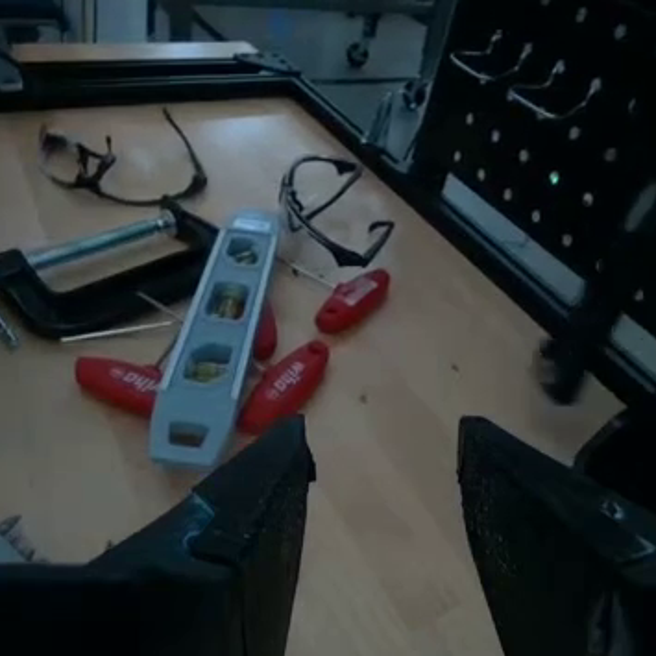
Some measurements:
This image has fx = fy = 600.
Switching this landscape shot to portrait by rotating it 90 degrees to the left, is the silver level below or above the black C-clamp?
above

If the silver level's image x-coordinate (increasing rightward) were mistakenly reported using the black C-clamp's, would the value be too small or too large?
too small

